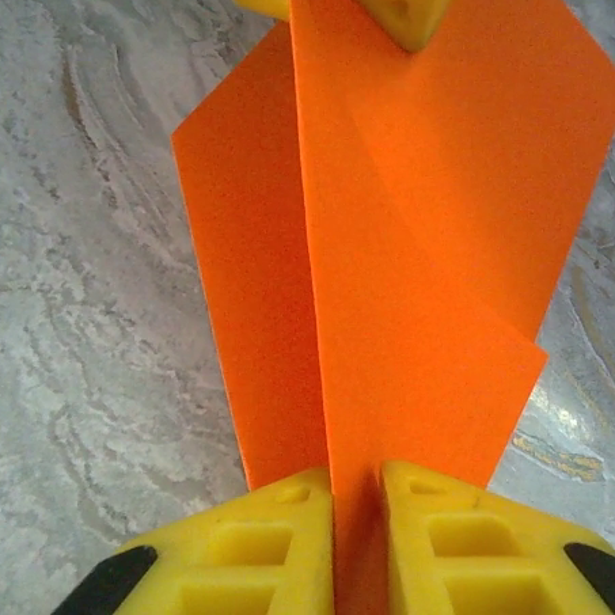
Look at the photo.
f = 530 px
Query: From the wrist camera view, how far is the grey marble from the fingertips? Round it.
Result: approximately 2 in
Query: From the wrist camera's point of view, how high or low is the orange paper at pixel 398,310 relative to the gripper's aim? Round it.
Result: 1 in up
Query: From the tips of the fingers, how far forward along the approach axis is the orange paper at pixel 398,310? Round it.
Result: approximately 1 in
